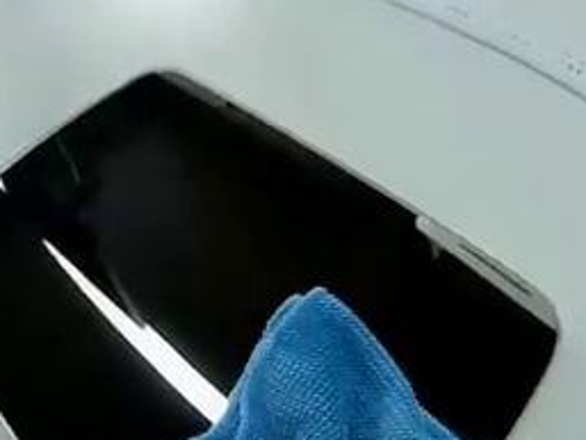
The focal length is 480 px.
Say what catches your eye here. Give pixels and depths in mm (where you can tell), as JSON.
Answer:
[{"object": "blue cloth", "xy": [322, 384], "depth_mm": 120}, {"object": "mirror", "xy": [108, 256]}]

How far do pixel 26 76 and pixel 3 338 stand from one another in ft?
0.610

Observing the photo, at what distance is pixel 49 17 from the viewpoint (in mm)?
314

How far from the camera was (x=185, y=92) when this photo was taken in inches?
9.25

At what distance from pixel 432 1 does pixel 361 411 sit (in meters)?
0.302

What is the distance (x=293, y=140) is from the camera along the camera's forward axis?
0.703ft

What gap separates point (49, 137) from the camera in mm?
217

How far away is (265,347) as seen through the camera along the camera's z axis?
0.130 metres

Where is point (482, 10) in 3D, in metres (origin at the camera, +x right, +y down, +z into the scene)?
(0.139, -0.157, 0.314)

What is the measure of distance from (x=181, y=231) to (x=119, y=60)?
14.6 cm

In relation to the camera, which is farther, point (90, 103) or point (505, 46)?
point (505, 46)

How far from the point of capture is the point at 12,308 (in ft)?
0.524

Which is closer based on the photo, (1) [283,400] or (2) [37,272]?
(1) [283,400]

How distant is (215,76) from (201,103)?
3.1cm

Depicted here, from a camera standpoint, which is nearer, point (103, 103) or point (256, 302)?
point (256, 302)

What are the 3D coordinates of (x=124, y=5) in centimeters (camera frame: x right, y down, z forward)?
(-12.3, -15.9, 31.4)

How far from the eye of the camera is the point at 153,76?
24.4 centimetres

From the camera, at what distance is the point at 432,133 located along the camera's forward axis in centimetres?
22.5
